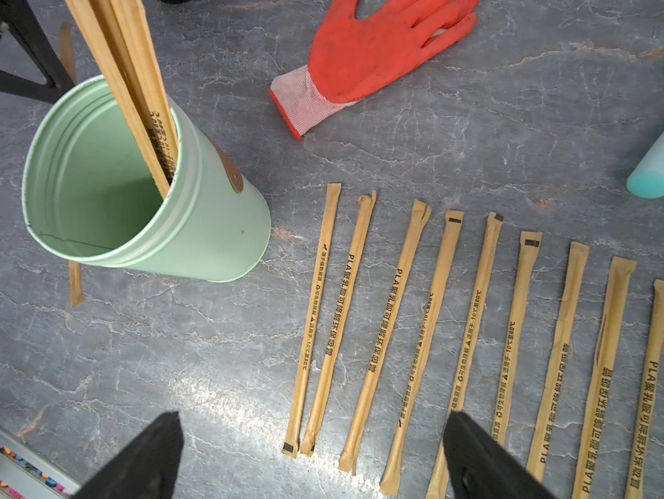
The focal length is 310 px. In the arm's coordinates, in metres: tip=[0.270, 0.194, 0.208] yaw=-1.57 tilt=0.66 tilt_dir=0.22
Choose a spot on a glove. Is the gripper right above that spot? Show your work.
Glove: at (366, 52)
Spot straight below the gripper: (346, 357)
Offset right in the image ≈ 0.026 m
Offset up in the image ≈ 0.278 m
Image right, in the arm's axes = (cos(yaw), sin(yaw)) = (cos(-1.57), sin(-1.57)) = (0.001, -1.000)
Image up, in the arm's axes = (-sin(yaw), cos(yaw)) = (1.000, 0.001)
Move = offset right × image right + offset up × image up = 0.026 × (0.001, -1.000) + 0.278 × (1.000, 0.001) = (0.278, -0.026) m
Target = tip + move = (0.270, 0.194) + (0.278, -0.026) = (0.548, 0.168) m
Length of the move = √(0.278² + (-0.026)²) = 0.279 m
Lined up (within 0.02 m)? 0.279 ≥ 0.02, so no
